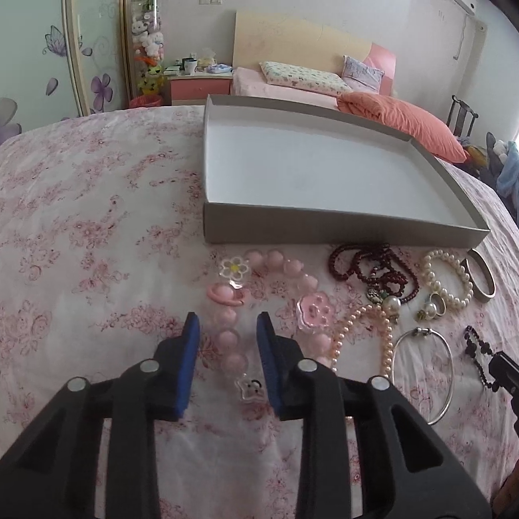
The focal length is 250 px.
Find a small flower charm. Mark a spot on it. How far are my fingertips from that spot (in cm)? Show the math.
Where the fingertips would meet: pixel (228, 324), depth ~ 13.1 cm
Small flower charm: pixel (234, 269), depth ~ 14.8 cm
Forward = object depth - fingertip depth = 14.8 - 13.1 = 1.7 cm
Right of the fingertips ~ 0.4 cm
Down from the fingertips ~ -3.0 cm
Straight-line distance = sqrt(forward**2 + right**2 + down**2) = sqrt(1.7**2 + 0.4**2 + (-3.0)**2) = 3.5 cm
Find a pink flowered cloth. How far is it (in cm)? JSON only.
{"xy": [70, 256], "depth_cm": 14.5}
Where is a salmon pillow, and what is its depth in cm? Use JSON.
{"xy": [388, 110], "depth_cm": 80.3}
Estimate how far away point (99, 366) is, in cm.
10.8
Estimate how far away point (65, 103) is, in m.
0.86
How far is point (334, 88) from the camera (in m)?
1.27
